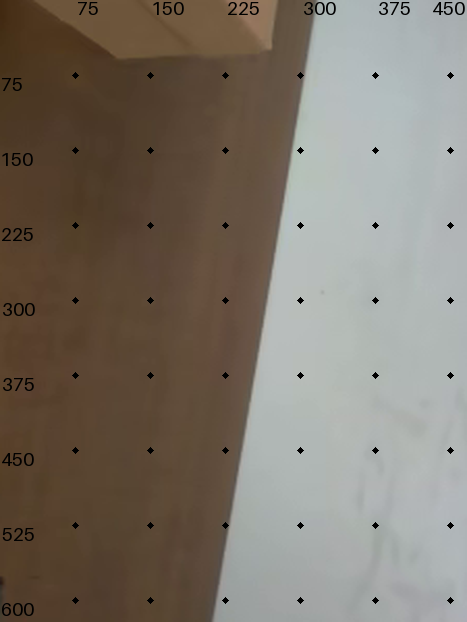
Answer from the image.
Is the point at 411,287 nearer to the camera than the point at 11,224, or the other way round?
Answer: point at 11,224
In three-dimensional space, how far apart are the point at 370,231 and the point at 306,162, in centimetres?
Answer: 9.5
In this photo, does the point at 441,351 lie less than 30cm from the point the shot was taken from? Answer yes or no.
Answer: no
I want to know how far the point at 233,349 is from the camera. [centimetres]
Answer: 58.9
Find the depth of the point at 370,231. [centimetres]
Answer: 61.1
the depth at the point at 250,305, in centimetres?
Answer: 60.8
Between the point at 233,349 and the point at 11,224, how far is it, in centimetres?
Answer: 28.7
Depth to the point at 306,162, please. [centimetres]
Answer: 64.3
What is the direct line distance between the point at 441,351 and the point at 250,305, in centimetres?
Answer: 16.8
